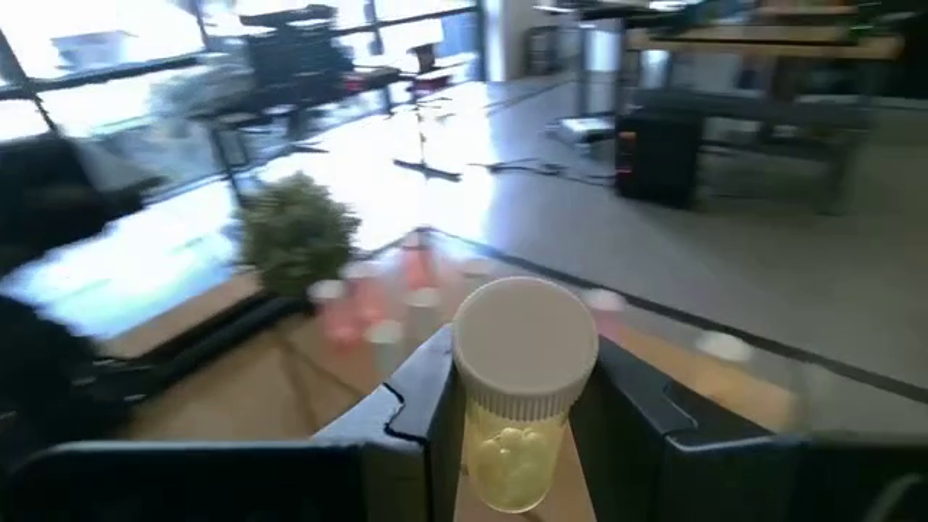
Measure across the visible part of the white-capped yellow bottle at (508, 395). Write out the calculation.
Actual span: about 2.0 cm
Edge pixels: (467, 400), (581, 388)
Span in pixels = sqrt((581 - 467)^2 + (400 - 388)^2) = 115 px
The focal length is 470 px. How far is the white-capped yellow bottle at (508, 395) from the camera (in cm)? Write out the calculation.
Distance = focal length * actual span / span in pixels = 470 * 2.0 / 115 = 8.2 cm
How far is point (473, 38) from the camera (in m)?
4.656
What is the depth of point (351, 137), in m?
3.817
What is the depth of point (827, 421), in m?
1.466
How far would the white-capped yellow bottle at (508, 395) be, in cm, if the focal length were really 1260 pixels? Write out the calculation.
Distance = focal length * actual span / span in pixels = 1260 * 2.0 / 115 = 21.9 cm
